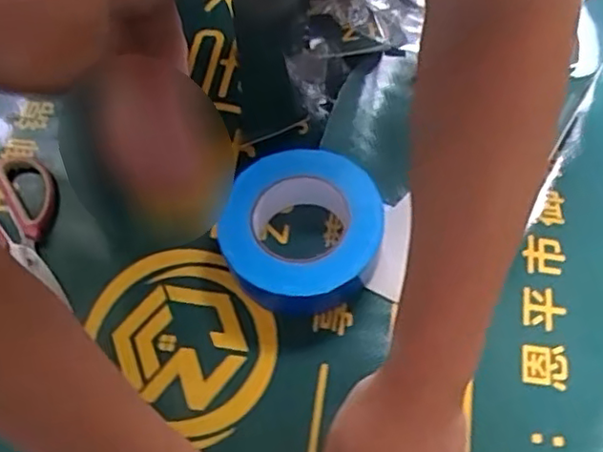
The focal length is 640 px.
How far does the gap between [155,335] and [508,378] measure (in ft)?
0.939

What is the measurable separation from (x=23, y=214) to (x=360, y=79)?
0.337m

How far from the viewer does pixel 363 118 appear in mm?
589

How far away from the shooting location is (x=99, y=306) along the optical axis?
1.753 feet

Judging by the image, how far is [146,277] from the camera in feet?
1.809

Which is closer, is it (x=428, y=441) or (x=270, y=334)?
(x=428, y=441)

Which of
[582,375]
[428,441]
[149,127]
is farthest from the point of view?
[149,127]

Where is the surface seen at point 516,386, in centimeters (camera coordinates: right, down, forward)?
(16.8, 12.5, 50.0)

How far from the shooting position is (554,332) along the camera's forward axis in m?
0.515

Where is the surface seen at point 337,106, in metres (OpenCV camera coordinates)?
(0.033, -0.112, 0.600)

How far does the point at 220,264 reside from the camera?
558 mm

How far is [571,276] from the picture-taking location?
0.533 metres

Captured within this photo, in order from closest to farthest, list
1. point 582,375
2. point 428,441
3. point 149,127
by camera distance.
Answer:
point 428,441, point 582,375, point 149,127

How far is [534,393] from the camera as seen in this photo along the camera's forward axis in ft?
1.630

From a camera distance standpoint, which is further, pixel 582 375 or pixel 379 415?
pixel 582 375

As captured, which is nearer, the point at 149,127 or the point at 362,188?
the point at 362,188

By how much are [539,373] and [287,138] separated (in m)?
0.308

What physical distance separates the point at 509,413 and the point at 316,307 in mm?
171

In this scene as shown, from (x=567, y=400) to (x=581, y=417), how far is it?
15mm

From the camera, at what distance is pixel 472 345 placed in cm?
39.8

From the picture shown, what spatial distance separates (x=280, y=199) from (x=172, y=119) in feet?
0.427

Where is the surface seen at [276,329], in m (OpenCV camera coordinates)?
(-0.021, 0.086, 0.530)

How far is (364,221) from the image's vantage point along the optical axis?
1.699 ft
